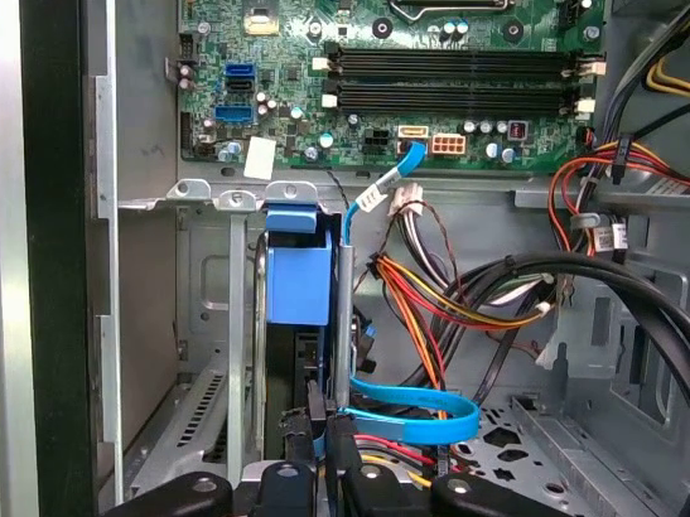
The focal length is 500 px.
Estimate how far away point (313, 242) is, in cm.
17.0
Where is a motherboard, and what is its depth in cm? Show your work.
Pixel: (343, 49)
Opposite edges: (179, 54), (602, 54)
Size in the image = 602 − 179 = 423 px
Physical size ≈ 24.2 cm
Distance from the camera = focal length × physical size / size in the image = 500 × 24.2 / 423 = 28.6 cm
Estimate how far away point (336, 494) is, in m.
0.12
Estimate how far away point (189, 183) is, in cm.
16.6
